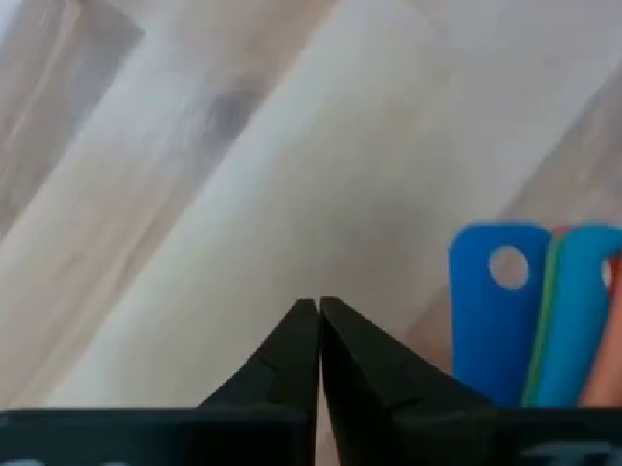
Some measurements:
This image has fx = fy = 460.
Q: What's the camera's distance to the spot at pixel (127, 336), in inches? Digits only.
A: 6.1
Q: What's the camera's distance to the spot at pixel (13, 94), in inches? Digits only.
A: 5.6
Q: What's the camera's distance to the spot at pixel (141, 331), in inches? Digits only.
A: 6.1
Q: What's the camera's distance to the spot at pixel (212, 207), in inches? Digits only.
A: 6.1
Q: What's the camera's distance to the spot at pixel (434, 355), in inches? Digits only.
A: 6.6
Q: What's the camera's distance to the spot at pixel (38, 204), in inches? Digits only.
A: 5.8
